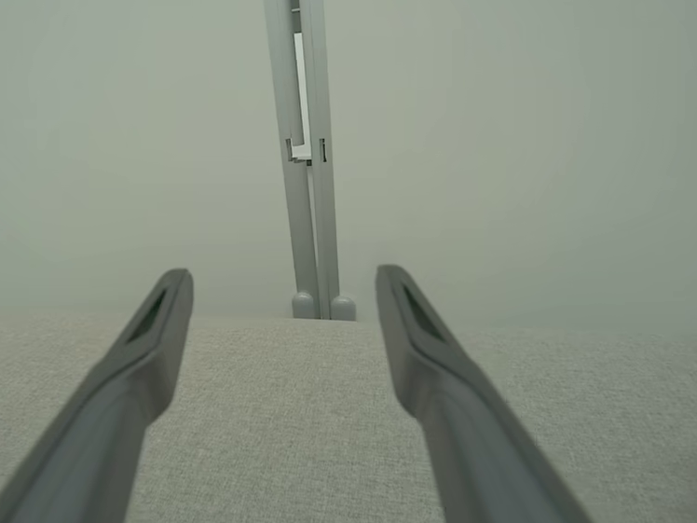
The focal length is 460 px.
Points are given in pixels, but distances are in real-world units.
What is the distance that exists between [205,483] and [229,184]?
0.539m

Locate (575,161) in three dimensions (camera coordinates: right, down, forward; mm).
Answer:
(294, -132, 655)

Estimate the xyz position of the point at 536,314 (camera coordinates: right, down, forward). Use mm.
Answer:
(277, 79, 748)

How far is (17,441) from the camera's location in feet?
0.983

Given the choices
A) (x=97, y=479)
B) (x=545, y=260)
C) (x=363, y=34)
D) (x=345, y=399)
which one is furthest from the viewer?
(x=545, y=260)

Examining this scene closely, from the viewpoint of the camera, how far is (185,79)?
2.194ft

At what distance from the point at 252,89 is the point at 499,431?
0.680m

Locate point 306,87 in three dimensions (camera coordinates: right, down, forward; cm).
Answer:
(-6.0, -25.3, 65.8)

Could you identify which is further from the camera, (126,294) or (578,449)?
(126,294)

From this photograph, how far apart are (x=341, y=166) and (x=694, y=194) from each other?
17.94 inches

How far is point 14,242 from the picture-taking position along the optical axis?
32.25 inches

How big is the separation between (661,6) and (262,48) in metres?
0.490

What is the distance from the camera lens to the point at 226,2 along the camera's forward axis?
62.1cm

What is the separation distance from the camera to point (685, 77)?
60.5cm

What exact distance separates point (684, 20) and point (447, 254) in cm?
39.2

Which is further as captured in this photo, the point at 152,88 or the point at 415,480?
the point at 152,88

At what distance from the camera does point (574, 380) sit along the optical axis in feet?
1.208

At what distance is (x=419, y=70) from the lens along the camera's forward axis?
2.059 feet

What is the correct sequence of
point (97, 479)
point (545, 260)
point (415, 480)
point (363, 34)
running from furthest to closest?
point (545, 260), point (363, 34), point (415, 480), point (97, 479)

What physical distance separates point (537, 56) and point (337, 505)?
1.893ft

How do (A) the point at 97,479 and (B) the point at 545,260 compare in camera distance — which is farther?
(B) the point at 545,260

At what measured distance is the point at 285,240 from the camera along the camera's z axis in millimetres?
762

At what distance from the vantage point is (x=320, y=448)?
0.980ft
